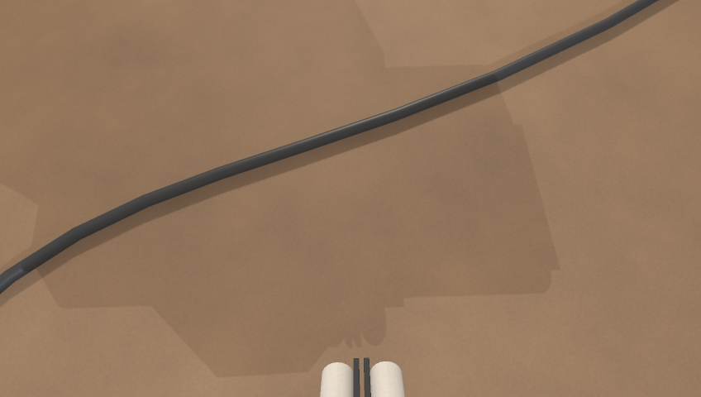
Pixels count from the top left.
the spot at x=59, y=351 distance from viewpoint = 5.8 inches.
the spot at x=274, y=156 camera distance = 6.9 inches.
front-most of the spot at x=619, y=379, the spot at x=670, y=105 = The spot at x=619, y=379.
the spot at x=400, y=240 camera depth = 6.4 inches.
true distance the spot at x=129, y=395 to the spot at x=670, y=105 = 8.0 inches.
